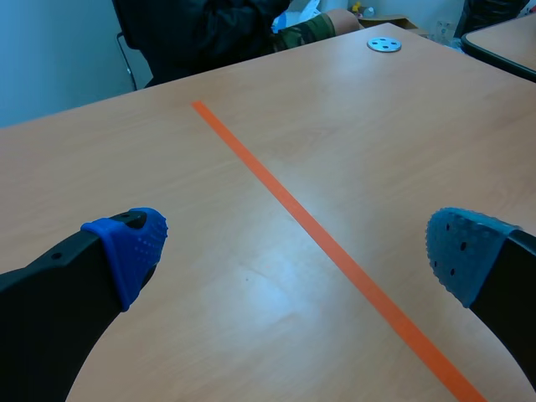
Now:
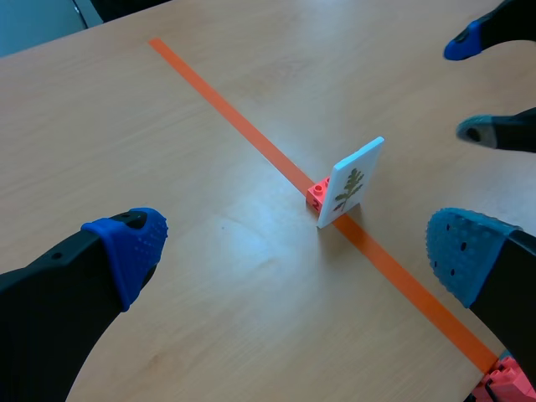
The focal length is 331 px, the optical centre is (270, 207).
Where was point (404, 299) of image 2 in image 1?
[423, 367]
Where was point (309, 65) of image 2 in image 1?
[335, 132]
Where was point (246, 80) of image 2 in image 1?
[277, 143]
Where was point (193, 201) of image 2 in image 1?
[220, 251]
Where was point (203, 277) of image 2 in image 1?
[224, 327]
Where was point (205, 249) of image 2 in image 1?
[228, 299]
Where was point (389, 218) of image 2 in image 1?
[409, 282]
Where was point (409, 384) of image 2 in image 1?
out of view
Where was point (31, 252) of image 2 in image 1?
hidden
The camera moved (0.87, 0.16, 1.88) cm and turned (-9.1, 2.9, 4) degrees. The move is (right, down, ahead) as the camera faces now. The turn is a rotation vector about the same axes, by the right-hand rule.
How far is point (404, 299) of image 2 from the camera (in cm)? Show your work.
In image 1: (423, 367)
Lens distortion: small
With the camera's turn undone = (423, 367) rotated by (9.1, -2.9, -4) degrees = (403, 294)
Shift in y = 294 - 299 = -5 px, too small to triangulate
Depth by eye ~ 28.9 cm
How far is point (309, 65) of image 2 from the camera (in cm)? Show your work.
In image 1: (335, 132)
Lens distortion: small
With the camera's turn undone = (335, 132) rotated by (9.1, -2.9, -4) degrees = (313, 71)
Shift in y = 71 - 65 = 6 px, too small to triangulate
Depth by eye ~ 45.3 cm
